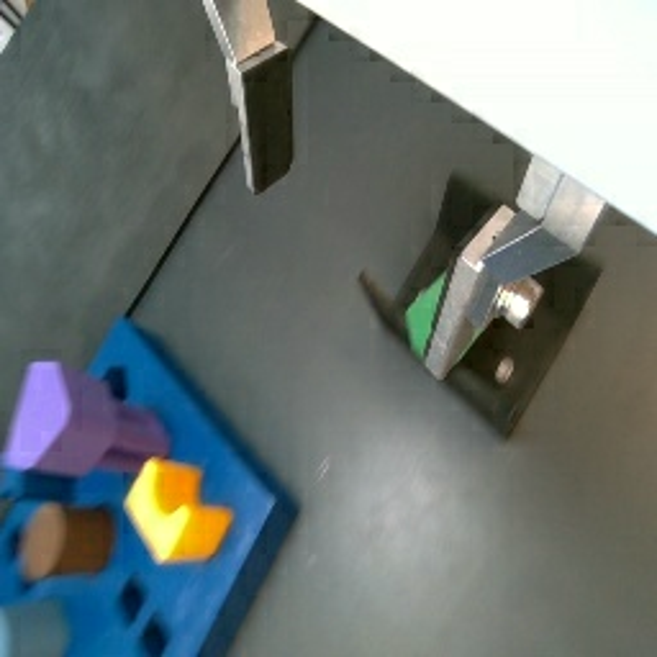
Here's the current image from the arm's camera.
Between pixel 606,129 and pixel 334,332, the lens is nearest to pixel 606,129.
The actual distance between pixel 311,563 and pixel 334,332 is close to 0.147 m.
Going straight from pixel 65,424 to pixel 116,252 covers 0.238 m.
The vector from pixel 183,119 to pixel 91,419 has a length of 0.286 m.
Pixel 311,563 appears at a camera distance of 0.322 m.
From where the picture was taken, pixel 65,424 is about 0.249 m away.
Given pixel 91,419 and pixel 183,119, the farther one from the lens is pixel 183,119.
